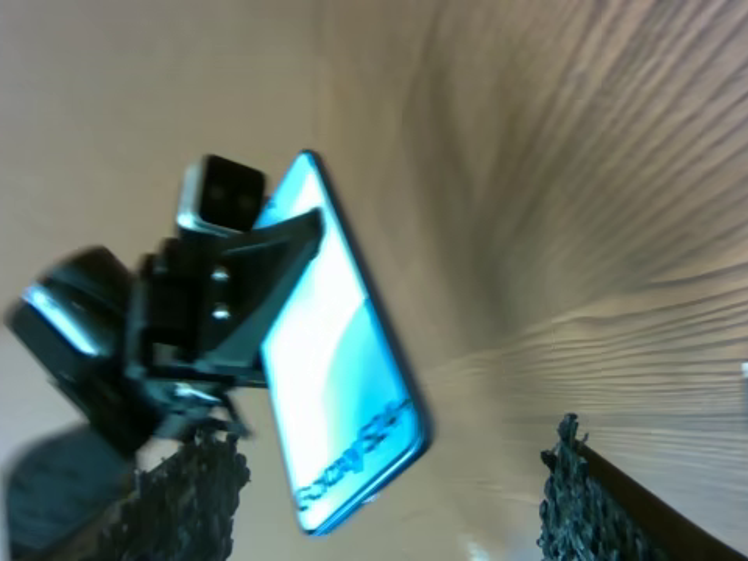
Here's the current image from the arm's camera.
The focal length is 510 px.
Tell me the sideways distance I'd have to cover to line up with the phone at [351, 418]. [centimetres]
1.6 cm to the left

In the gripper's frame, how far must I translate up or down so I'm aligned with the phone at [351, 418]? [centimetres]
4.6 cm down

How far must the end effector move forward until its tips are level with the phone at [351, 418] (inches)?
2.7 in

